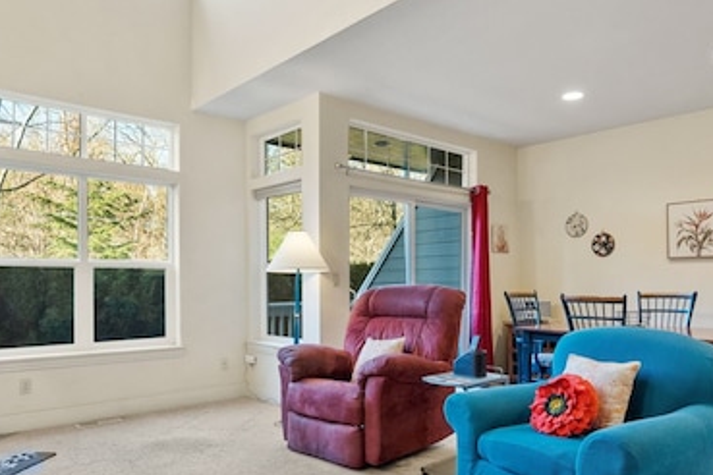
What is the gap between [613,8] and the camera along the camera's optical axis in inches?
126

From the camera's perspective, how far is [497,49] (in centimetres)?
377

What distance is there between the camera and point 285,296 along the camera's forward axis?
17.1 feet

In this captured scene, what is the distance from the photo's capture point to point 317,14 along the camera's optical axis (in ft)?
12.4

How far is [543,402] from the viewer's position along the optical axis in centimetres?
234

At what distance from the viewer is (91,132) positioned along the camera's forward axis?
4.75 metres

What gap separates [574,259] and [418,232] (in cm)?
164

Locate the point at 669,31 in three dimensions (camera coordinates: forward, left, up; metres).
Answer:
(3.43, -1.88, 1.23)

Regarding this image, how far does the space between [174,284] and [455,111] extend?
9.35 ft

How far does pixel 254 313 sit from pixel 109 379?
132cm

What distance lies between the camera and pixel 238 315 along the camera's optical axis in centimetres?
531

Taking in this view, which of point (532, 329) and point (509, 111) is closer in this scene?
point (532, 329)

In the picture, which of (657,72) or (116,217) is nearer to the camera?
(657,72)

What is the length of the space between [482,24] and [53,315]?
3.74 meters

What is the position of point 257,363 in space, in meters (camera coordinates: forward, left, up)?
(5.19, 0.88, -1.16)

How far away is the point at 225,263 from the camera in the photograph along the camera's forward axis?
5.26 metres

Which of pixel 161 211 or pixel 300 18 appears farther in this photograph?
pixel 161 211

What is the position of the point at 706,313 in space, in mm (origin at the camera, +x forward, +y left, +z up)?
(4703, -3022, -660)

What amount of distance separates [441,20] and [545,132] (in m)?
2.67

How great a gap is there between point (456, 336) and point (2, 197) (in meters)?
3.40

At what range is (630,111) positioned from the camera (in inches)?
195
